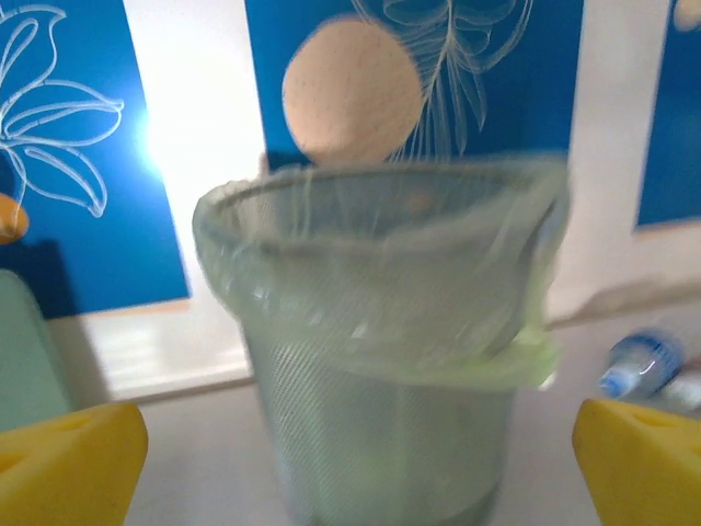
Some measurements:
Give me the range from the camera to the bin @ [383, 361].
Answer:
~0.236 m
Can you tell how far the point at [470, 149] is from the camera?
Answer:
~0.573 m
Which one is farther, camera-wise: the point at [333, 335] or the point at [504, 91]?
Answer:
the point at [504, 91]
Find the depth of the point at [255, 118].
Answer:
~0.509 m
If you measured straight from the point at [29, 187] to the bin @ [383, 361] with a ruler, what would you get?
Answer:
~0.477 m
